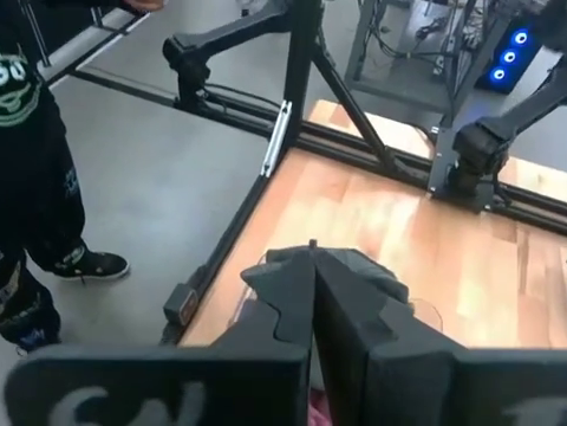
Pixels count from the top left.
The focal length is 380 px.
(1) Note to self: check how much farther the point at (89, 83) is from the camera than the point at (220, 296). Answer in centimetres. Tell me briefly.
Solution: Looks like 169.3 centimetres.
